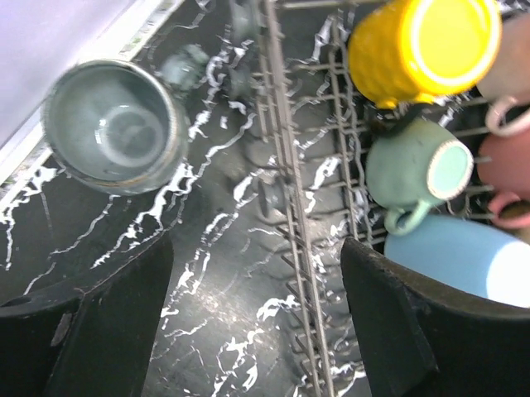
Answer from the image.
When you look at this photo, can you tell me which of the two, the green cup @ (420, 167) or the yellow cup @ (416, 50), is positioned farther away from the camera that took it?
a) the green cup b) the yellow cup
Answer:
a
What does the green cup @ (420, 167) measure across?
a) 5 cm b) 16 cm c) 9 cm d) 29 cm
Answer:
c
What's the camera's distance to the light blue cup @ (468, 255)?
a) 26 cm b) 45 cm c) 15 cm
Answer:
a
